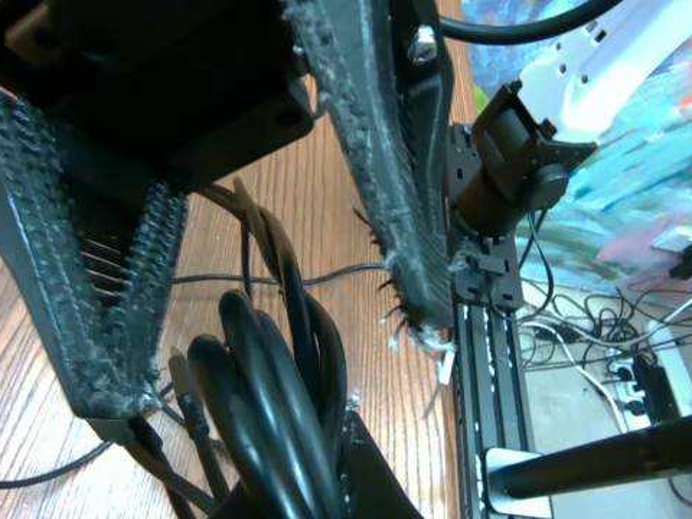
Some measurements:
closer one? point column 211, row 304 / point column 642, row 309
point column 211, row 304
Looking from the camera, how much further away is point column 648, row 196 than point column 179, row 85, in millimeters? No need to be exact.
1168 mm
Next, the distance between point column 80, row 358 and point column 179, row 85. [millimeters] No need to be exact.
69 mm
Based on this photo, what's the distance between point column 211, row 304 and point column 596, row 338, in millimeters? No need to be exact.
1535 mm
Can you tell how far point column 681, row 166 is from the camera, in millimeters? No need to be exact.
1187 mm
